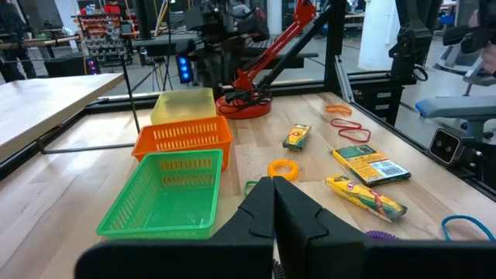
If arms enter from the left and right edges of the photo and the nearer arm always does the grasp, should the left arm take the green tray at (164,206)? Answer: yes
Measuring x from the photo's centre, increasing to the right, is the green tray at (164,206)'s horizontal error positive or negative? Answer: negative
